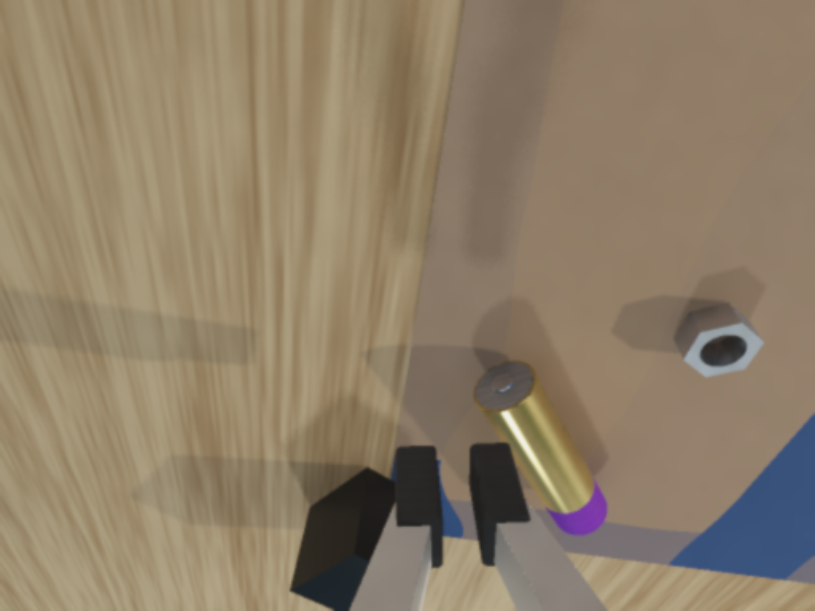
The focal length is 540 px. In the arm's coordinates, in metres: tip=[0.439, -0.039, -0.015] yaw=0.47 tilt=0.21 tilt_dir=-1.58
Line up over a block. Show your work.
Block: at (343, 540)
Spot straight below the gripper: (453, 367)
Error right in the image ~ -0.033 m
Error up in the image ~ -0.055 m
Image right, in the arm's axes = (cos(yaw), sin(yaw)) = (cos(0.47), sin(0.47)) = (0.892, 0.453)
Image up, in the arm's axes = (-sin(yaw), cos(yaw)) = (-0.453, 0.892)
Move = error right * image right + error up * image up = -0.033 * (0.892, 0.453) + (-0.055) * (-0.453, 0.892) = (-0.005, -0.064) m
Target = tip + move = (0.439, -0.039) + (-0.005, -0.064) = (0.434, -0.103) m
Length of the move = sqrt((-0.005)**2 + (-0.064)**2) = 0.064 m
Lined up before the move (within 0.02 m)? 0.064 >= 0.02, so no
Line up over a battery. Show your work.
Battery: at (542, 446)
Spot straight below the gripper: (453, 367)
Error right in the image ~ 0.025 m
Error up in the image ~ -0.011 m
Image right, in the arm's axes = (cos(yaw), sin(yaw)) = (cos(0.47), sin(0.47)) = (0.892, 0.453)
Image up, in the arm's axes = (-sin(yaw), cos(yaw)) = (-0.453, 0.892)
Move = error right * image right + error up * image up = 0.025 * (0.892, 0.453) + (-0.011) * (-0.453, 0.892) = (0.027, 0.002) m
Target = tip + move = (0.439, -0.039) + (0.027, 0.002) = (0.466, -0.037) m
Length of the move = sqrt(0.027**2 + 0.002**2) = 0.027 m
Lined up before the move (within 0.02 m)? 0.027 >= 0.02, so no
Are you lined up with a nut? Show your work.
Nut: at (721, 350)
Spot straight below the gripper: (453, 367)
Error right in the image ~ 0.070 m
Error up in the image ~ 0.013 m
Image right, in the arm's axes = (cos(yaw), sin(yaw)) = (cos(0.47), sin(0.47)) = (0.892, 0.453)
Image up, in the arm's axes = (-sin(yaw), cos(yaw)) = (-0.453, 0.892)
Move = error right * image right + error up * image up = 0.070 * (0.892, 0.453) + 0.013 * (-0.453, 0.892) = (0.057, 0.043) m
Target = tip + move = (0.439, -0.039) + (0.057, 0.043) = (0.496, 0.004) m
Length of the move = sqrt(0.057**2 + 0.043**2) = 0.071 m
Lined up (within 0.02 m)? 0.071 >= 0.02, so no
